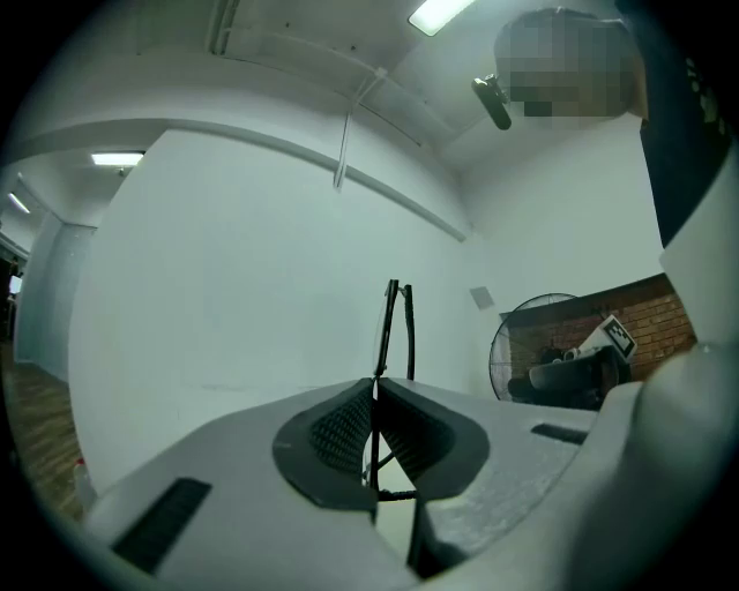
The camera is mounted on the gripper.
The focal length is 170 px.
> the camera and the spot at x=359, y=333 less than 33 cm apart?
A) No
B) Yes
A
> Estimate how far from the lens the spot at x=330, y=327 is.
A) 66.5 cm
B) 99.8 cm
A
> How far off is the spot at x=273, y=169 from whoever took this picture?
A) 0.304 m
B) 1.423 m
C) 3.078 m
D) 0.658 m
D
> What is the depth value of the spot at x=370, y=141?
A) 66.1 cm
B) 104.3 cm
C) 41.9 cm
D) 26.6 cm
B
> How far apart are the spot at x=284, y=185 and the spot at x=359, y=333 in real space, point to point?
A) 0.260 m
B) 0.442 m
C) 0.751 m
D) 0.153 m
C
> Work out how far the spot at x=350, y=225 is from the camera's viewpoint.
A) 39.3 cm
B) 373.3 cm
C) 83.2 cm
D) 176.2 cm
C
